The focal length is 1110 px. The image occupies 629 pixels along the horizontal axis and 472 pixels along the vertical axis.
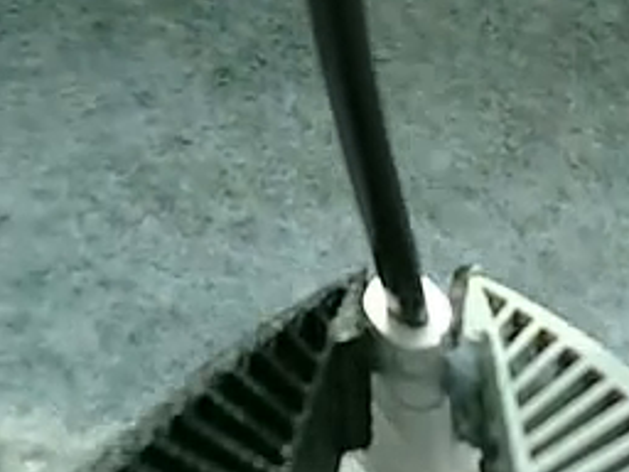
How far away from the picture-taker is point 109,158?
0.712 ft

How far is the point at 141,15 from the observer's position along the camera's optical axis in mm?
238

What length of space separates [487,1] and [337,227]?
77mm

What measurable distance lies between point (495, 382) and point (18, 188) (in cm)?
12.6

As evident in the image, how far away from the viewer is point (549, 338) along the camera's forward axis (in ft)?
0.375

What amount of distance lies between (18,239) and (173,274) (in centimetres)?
2.7

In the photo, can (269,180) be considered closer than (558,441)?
No

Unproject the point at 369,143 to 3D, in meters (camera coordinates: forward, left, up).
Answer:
(0.099, -0.005, 0.008)

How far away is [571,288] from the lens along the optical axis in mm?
216

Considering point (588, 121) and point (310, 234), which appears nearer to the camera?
point (310, 234)

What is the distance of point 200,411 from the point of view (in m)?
0.108

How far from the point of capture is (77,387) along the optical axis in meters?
0.192

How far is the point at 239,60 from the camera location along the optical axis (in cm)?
23.5

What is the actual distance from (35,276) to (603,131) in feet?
0.400

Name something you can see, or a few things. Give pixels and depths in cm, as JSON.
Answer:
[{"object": "white two-prong plug", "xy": [411, 421], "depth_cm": 12.8}]

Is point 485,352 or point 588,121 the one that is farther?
point 588,121

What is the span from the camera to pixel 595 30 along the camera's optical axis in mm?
257

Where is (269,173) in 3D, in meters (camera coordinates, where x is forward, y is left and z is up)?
(0.220, 0.009, 0.012)
